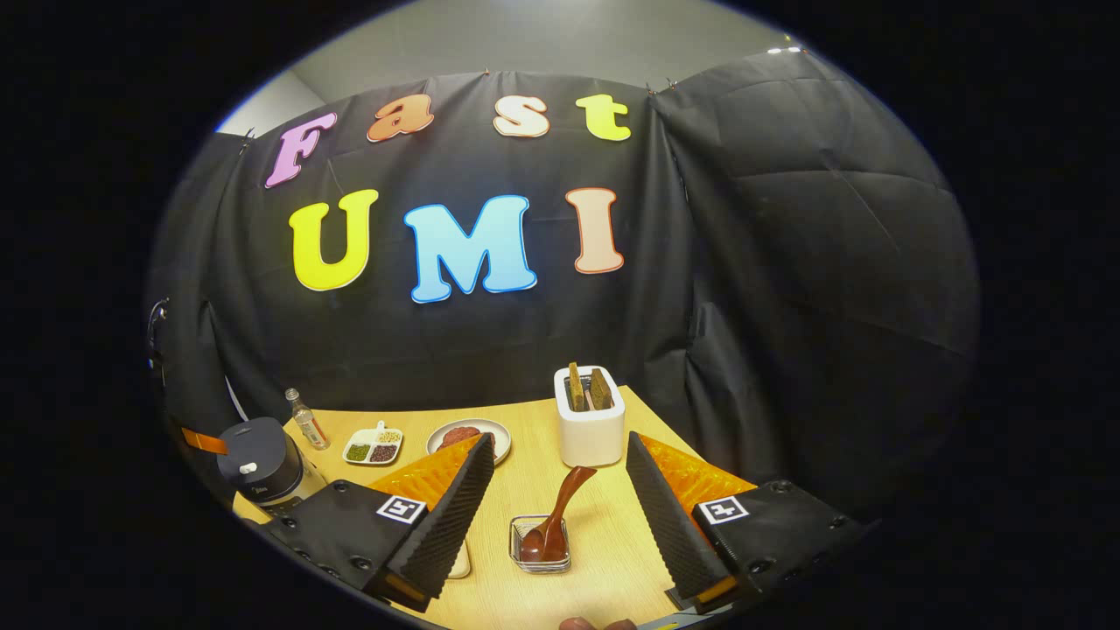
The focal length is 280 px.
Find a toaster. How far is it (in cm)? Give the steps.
Position in the image: (590, 426)
Opposite edges: (558, 418), (624, 412)
Size in the image = √((624 − 558)² + (418 − 412)²) = 66 px
Real size ≈ 11.7 cm
Distance from the camera = focal length × real size ÷ size in the image = 280 × 11.7 ÷ 66 = 49.6 cm
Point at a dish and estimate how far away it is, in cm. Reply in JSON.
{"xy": [374, 445], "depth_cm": 52.1}
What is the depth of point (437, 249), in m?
0.702
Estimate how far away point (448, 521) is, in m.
0.064
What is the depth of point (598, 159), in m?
0.796
